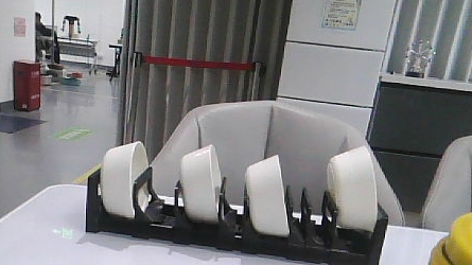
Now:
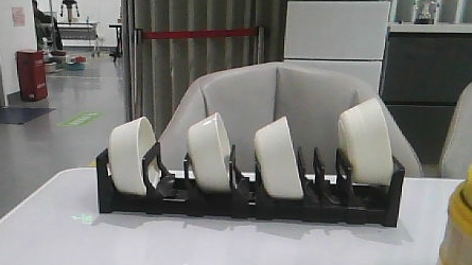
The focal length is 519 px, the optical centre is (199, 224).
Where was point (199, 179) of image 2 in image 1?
[188, 208]
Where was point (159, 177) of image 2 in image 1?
[148, 202]
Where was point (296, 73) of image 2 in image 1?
[289, 113]
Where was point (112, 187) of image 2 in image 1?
[101, 207]
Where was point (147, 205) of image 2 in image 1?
[135, 228]
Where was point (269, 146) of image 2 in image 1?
[260, 183]
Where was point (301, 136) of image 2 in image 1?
[290, 174]
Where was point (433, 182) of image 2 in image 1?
[414, 232]
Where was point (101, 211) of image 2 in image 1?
[87, 230]
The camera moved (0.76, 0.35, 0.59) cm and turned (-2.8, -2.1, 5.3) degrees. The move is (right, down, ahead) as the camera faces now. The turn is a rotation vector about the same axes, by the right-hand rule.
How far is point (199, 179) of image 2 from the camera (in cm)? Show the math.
In image 1: (188, 208)
Lens distortion: small
With the camera's turn undone = (188, 208) rotated by (2.8, 2.1, -5.3) degrees = (204, 183)
Disparity in x = 204 − 199 = 5 px, too small to triangulate
Estimated depth ≈ 71.6 cm
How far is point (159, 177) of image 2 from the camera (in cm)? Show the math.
In image 1: (148, 202)
Lens distortion: small
With the camera's turn undone = (148, 202) rotated by (2.8, 2.1, -5.3) degrees = (164, 181)
Disparity in x = 164 − 159 = 5 px, too small to triangulate
Estimated depth ≈ 78.5 cm
